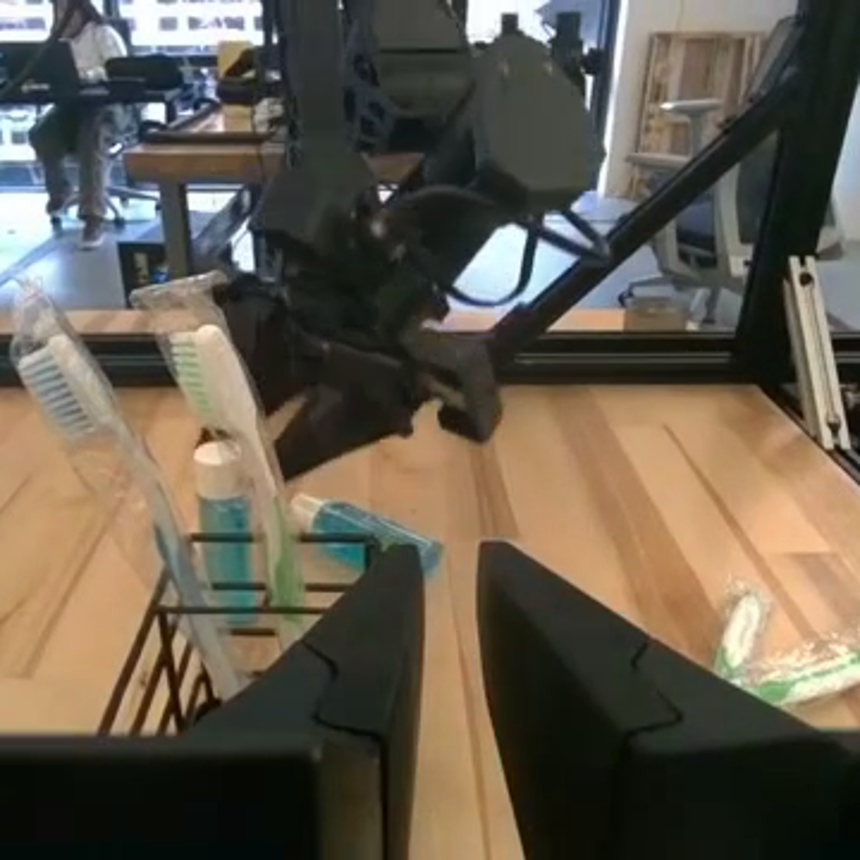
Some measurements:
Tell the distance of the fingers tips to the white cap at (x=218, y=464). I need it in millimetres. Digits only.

126

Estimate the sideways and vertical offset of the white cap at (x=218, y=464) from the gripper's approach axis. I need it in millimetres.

58 left / 28 down

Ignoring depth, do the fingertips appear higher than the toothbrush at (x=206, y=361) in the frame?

no

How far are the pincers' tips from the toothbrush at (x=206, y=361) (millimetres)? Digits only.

113

